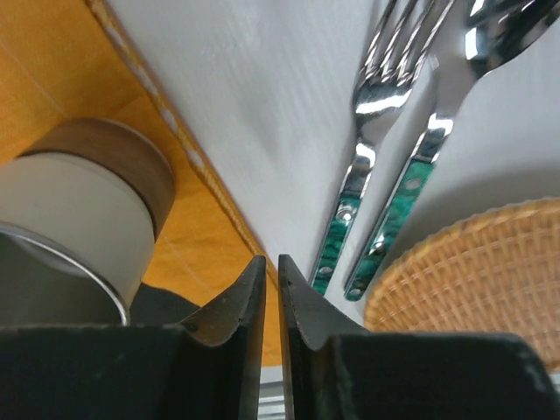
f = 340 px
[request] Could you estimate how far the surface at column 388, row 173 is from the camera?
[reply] 17.6 centimeters
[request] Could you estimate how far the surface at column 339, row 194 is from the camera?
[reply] 18.1 centimeters
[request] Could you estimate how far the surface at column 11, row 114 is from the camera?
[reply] 16.3 centimeters
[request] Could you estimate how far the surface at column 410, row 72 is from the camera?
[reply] 14.3 centimeters
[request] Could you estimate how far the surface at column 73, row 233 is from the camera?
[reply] 11.4 centimeters
